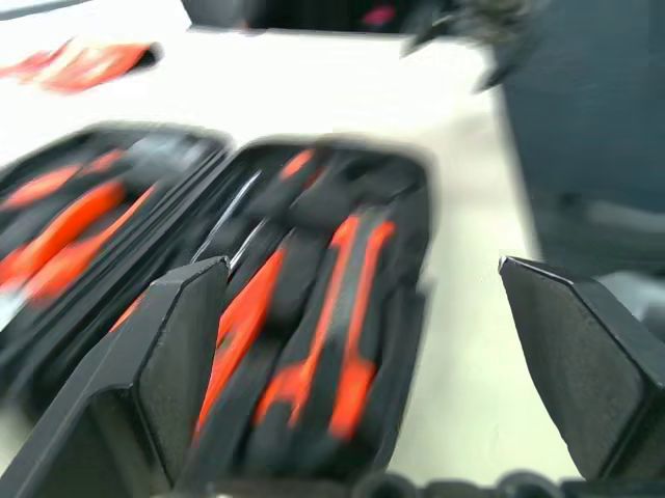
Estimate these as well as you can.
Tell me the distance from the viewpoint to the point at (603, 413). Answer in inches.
Approximately 2.6 in.
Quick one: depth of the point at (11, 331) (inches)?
Approximately 6.6 in.
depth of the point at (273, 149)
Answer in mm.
Approximately 306 mm.
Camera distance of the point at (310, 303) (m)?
Approximately 0.186 m.
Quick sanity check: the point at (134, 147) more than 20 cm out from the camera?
Yes.
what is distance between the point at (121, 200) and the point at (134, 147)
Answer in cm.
Approximately 7.1 cm.
